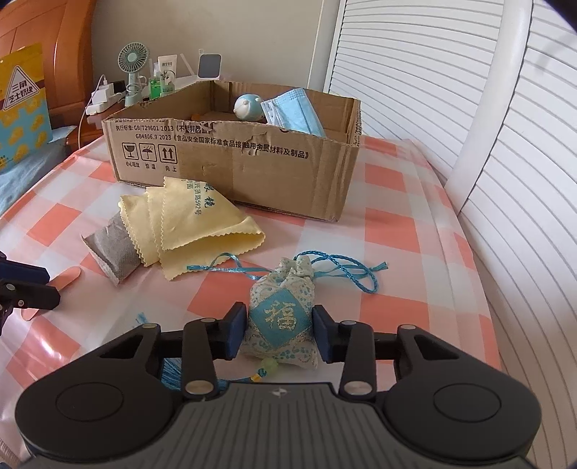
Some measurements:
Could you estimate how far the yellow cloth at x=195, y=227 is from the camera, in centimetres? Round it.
20 centimetres

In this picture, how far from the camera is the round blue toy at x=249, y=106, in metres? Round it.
0.35 metres

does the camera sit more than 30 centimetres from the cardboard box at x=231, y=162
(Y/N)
N

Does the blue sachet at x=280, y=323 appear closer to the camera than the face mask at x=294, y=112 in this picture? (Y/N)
Y

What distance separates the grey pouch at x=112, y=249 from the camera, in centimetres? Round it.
17 centimetres

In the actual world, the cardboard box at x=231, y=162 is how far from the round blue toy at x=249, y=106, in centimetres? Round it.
19 centimetres

